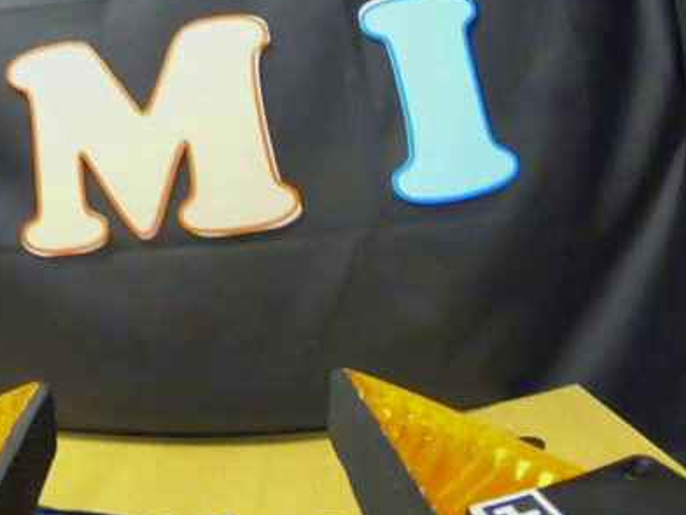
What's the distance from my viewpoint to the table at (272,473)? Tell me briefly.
Close to 26.2 in.

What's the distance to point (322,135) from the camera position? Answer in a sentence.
It's roughly 27.2 in from the lens.

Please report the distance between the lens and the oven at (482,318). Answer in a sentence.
I can't find the oven in this picture.

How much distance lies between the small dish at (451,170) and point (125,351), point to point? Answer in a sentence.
This image doesn't seem to have a small dish in it.

